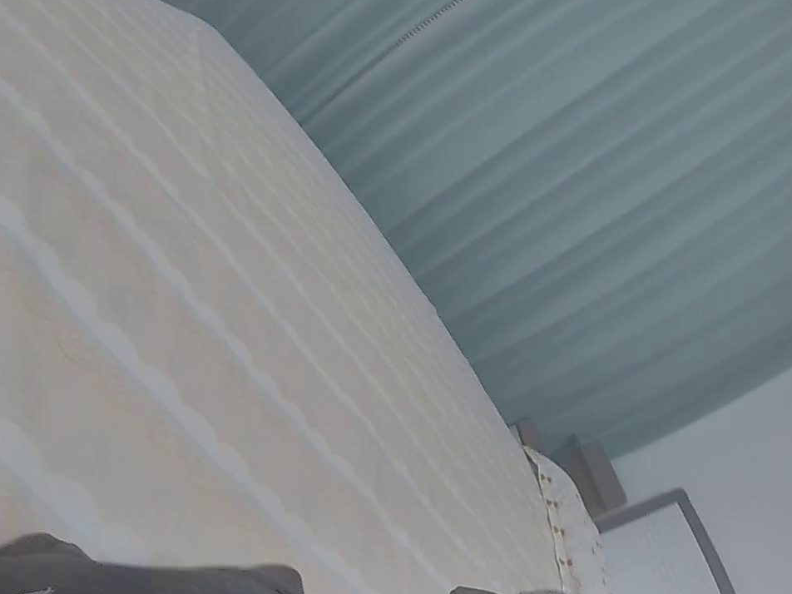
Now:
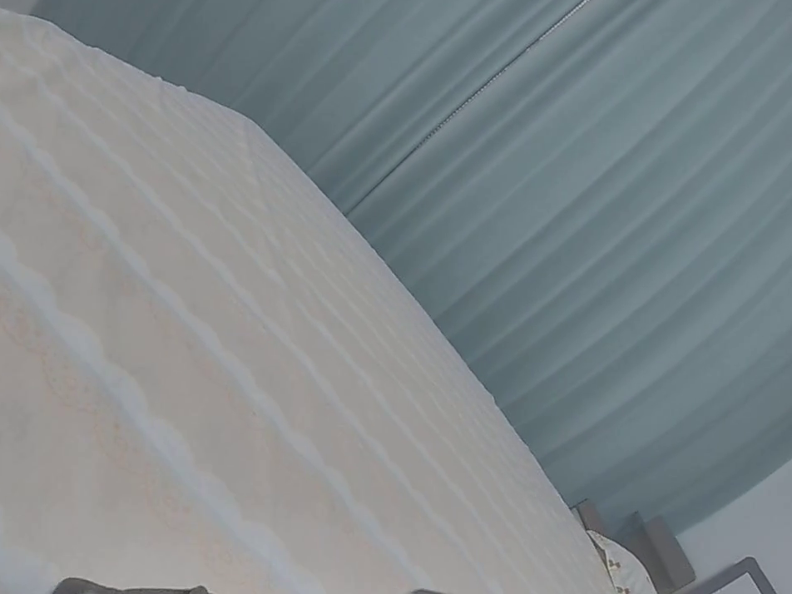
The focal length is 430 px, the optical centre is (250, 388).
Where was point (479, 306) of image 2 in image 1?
[432, 221]
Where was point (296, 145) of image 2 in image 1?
[256, 50]
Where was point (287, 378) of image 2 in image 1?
[201, 259]
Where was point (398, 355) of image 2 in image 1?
[330, 255]
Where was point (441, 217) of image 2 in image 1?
[399, 131]
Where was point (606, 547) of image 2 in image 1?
[540, 463]
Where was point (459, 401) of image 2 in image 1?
[395, 306]
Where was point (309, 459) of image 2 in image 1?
[213, 326]
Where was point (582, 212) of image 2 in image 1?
[542, 138]
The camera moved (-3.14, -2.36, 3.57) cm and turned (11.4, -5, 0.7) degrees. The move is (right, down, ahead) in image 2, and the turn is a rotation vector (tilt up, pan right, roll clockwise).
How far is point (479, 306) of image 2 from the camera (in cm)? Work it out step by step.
Same point in image 1: (432, 221)
Lens distortion: too large to triangulate
Depth by eye ~ 117.8 cm
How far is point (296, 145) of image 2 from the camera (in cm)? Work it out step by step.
Same point in image 1: (256, 50)
Lens distortion: too large to triangulate
Depth by eye ~ 121.2 cm
